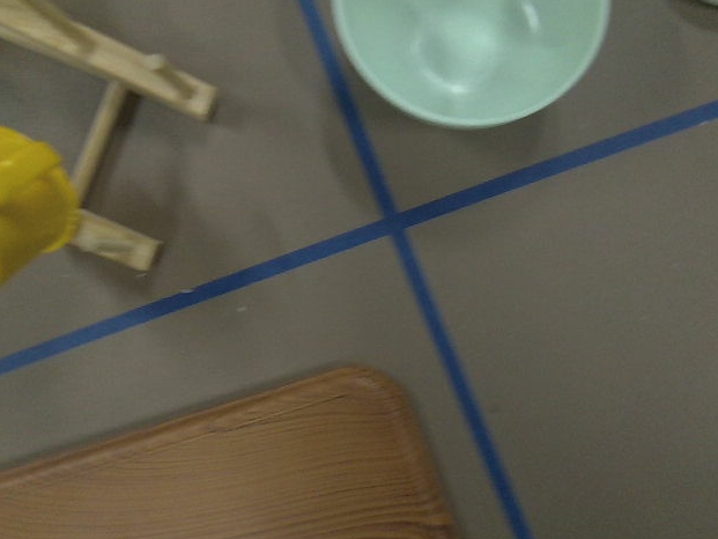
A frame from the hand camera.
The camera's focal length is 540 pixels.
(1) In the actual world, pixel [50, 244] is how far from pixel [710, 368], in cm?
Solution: 37.0
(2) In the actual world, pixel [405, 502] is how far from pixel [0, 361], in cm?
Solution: 27.0
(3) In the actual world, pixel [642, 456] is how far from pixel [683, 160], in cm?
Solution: 17.5
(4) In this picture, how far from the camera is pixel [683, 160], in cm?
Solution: 31.6
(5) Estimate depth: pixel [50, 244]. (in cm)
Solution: 27.2
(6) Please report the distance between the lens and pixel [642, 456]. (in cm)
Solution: 31.2
